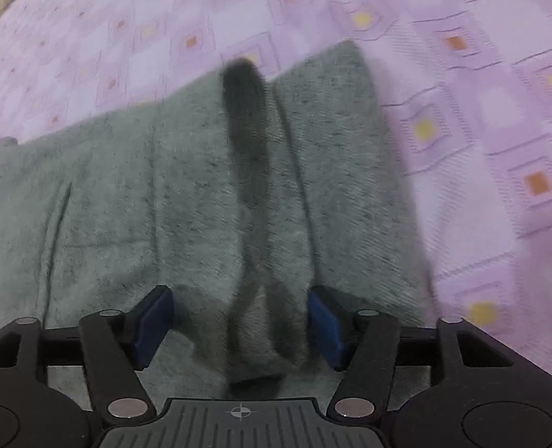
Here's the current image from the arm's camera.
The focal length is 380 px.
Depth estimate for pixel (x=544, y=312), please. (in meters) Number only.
0.102
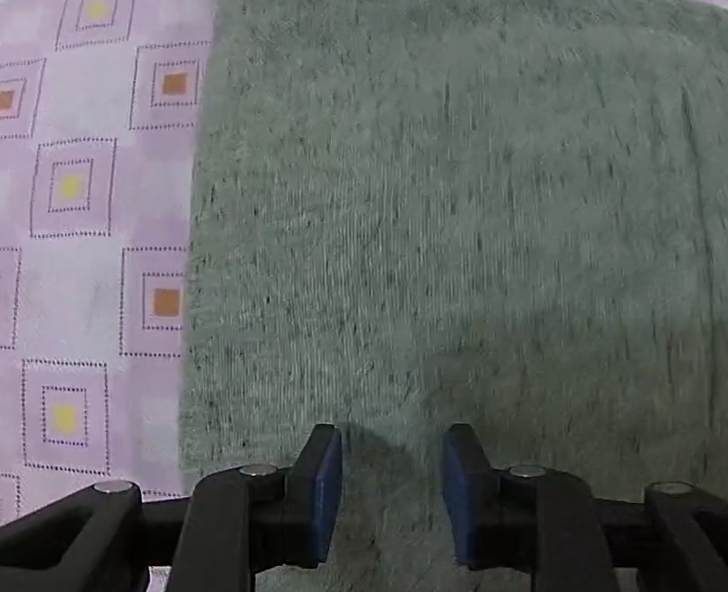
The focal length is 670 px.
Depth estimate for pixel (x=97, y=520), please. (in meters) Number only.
0.083
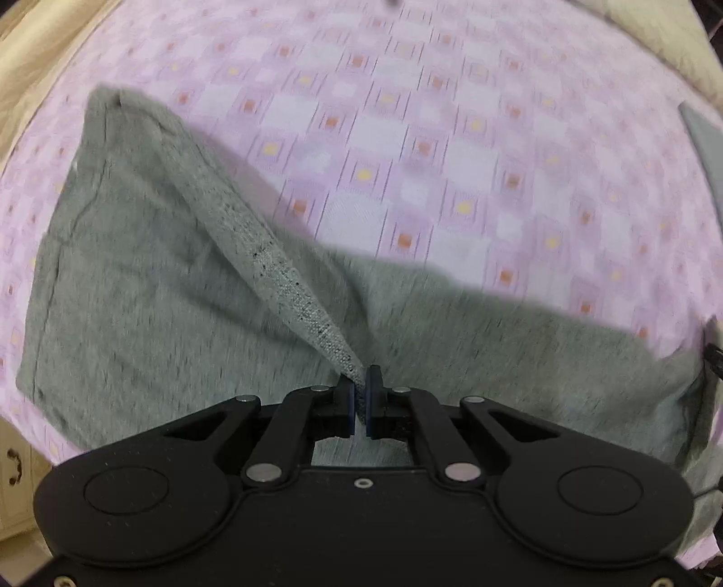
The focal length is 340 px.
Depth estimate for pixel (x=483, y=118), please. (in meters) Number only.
0.272
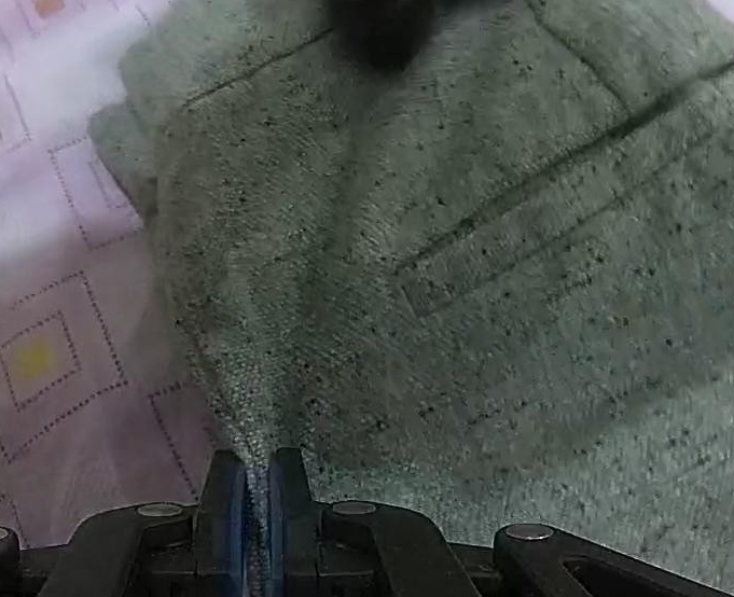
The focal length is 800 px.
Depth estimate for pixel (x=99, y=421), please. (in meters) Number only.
0.180
